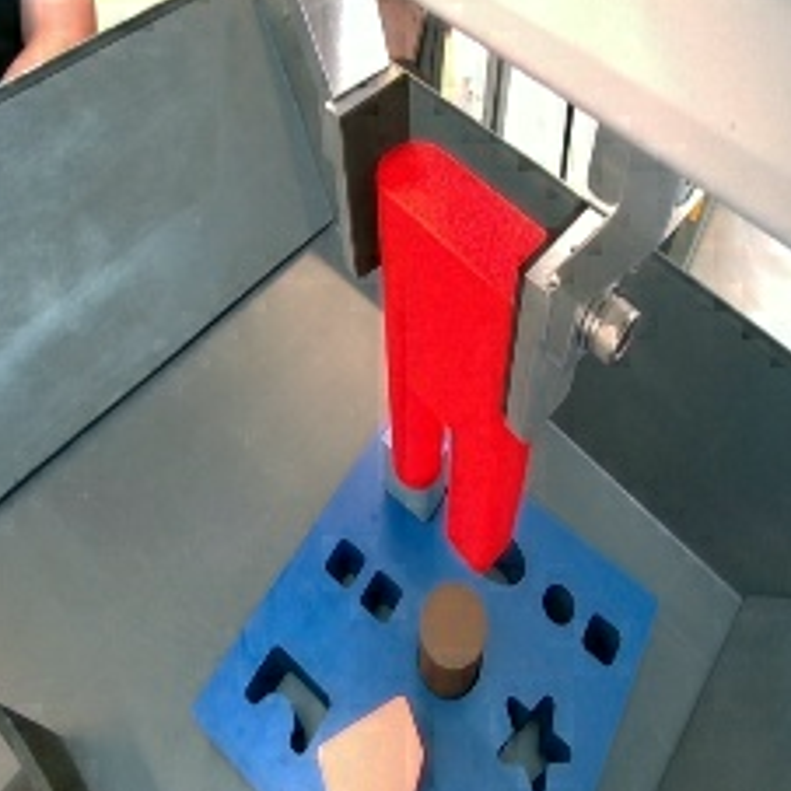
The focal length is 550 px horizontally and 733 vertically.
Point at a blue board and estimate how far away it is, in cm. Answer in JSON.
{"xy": [341, 617], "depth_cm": 37.5}
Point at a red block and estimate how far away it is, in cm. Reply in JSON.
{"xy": [453, 250], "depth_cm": 12.5}
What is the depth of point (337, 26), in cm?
12.2
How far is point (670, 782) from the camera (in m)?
0.370
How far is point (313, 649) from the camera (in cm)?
36.5
